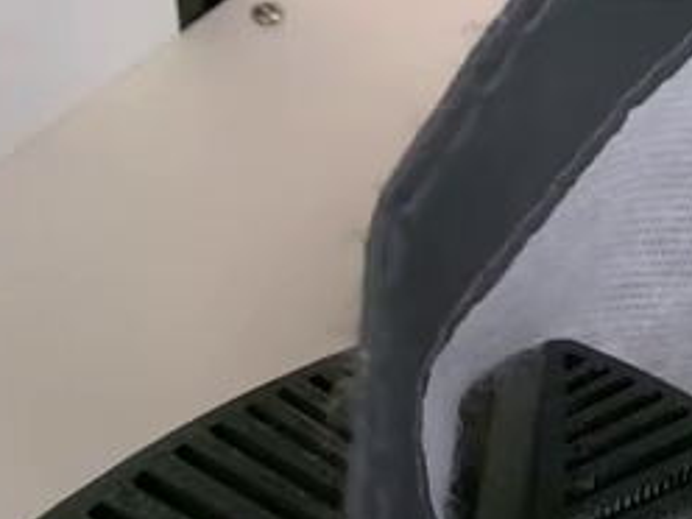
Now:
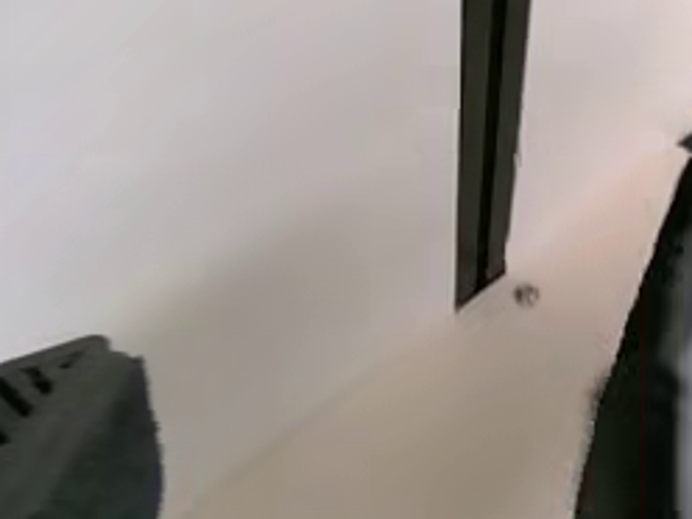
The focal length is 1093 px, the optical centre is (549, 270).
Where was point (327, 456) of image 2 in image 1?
[16, 205]
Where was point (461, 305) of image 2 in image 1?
[188, 25]
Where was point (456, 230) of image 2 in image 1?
out of view
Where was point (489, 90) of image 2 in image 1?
out of view
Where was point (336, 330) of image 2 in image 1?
[8, 48]
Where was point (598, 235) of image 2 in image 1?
out of view
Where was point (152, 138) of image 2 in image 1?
out of view
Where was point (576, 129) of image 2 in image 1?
out of view
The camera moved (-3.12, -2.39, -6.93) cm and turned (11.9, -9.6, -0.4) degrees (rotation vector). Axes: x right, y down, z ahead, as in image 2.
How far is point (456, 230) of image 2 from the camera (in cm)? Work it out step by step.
Same point in image 1: out of view, so can't triangulate
Depth by eye ~ 54.3 cm
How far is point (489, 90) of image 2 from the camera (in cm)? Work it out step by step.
Same point in image 1: out of view, so can't triangulate
Depth by eye ~ 49.0 cm
